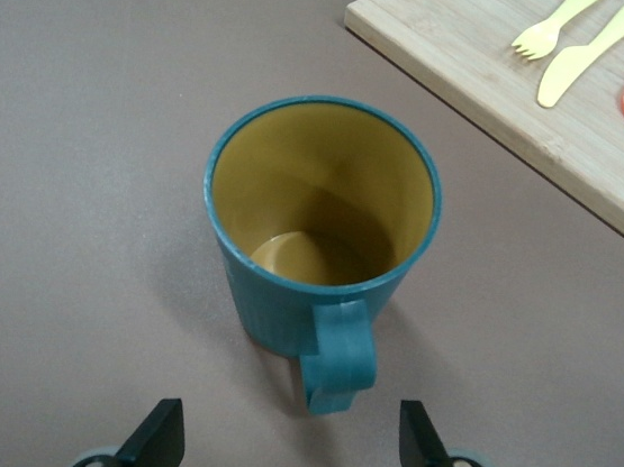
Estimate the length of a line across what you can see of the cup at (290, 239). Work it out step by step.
Actual span ≈ 6.7 cm
Endpoints: (206, 205), (398, 282)
Span in the image = √((398 - 206)² + (282 - 205)²) = 207 px
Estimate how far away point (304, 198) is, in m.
0.22
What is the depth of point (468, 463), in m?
0.11
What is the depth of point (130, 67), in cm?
30.3
